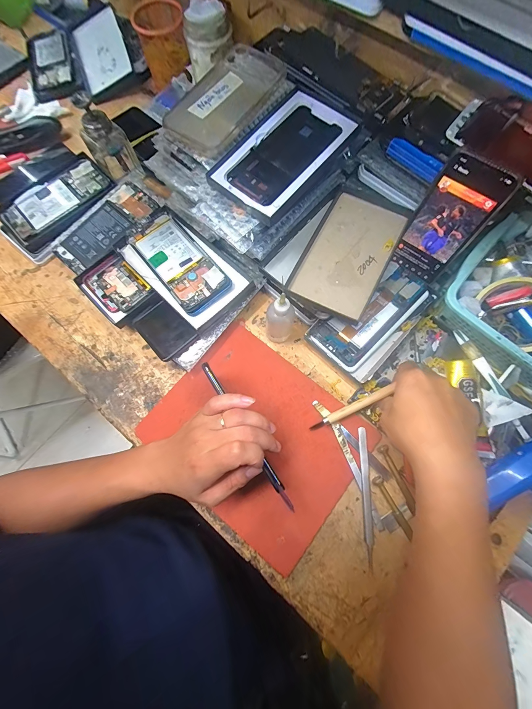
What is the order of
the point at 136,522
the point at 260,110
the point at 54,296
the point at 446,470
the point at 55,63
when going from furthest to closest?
the point at 55,63 → the point at 54,296 → the point at 136,522 → the point at 260,110 → the point at 446,470

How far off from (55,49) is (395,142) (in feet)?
2.098

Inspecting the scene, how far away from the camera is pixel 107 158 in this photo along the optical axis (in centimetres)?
44.4

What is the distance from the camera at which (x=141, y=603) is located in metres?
0.285

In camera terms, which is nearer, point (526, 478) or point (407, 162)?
point (526, 478)

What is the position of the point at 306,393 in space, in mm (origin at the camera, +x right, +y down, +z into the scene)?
(55, 53, 381)

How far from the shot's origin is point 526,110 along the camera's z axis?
30.5 centimetres

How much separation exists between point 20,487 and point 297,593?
0.342m

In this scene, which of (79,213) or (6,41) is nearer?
(79,213)

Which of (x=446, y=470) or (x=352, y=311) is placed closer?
(x=446, y=470)

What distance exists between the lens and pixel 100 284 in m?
0.401

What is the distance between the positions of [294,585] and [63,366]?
405 millimetres

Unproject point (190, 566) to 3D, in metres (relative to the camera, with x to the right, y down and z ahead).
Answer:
(-0.095, 0.266, 0.355)

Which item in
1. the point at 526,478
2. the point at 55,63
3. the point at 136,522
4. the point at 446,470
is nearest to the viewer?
the point at 446,470

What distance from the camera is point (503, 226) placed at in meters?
0.363

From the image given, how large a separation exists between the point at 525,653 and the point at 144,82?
3.331 ft

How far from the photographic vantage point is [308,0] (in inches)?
14.18

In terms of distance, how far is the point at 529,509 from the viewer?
338 millimetres

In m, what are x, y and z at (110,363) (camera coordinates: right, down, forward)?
(-0.219, 0.012, 0.398)

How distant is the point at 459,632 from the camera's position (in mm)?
202

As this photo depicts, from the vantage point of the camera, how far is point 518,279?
0.350 meters

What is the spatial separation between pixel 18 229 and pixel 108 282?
0.169 m
